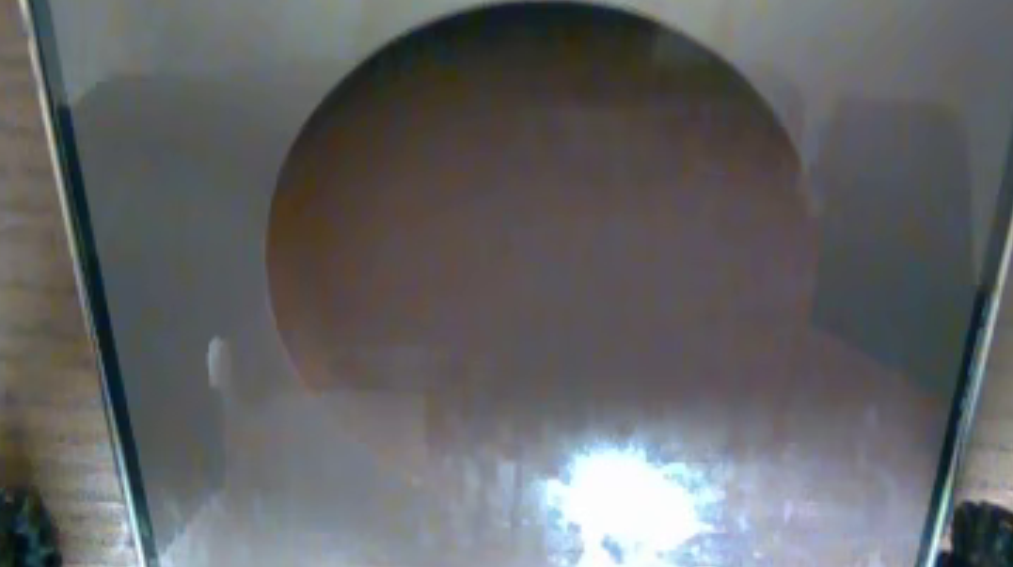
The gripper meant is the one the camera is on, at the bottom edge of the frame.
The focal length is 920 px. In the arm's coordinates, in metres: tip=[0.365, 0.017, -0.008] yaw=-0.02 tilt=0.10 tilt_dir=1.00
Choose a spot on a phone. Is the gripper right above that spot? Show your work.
Phone: at (531, 57)
Where the gripper would land: (500, 553)
Offset right in the picture ≈ 0.002 m
Offset up in the picture ≈ 0.052 m
Picture right, in the arm's axes = (cos(yaw), sin(yaw)) = (cos(-0.02), sin(-0.02)) = (1.000, -0.020)
Picture up, in the arm's axes = (-sin(yaw), cos(yaw)) = (0.020, 1.000)
Move = offset right × picture right + offset up × picture up = 0.002 × (1.000, -0.020) + 0.052 × (0.020, 1.000) = (0.003, 0.052) m
New position = tip + move = (0.365, 0.017) + (0.003, 0.052) = (0.368, 0.069) m
Distance to move = √(0.003² + 0.052²) = 0.052 m
Lined up (within 0.02 m)? 0.052 ≥ 0.02, so no
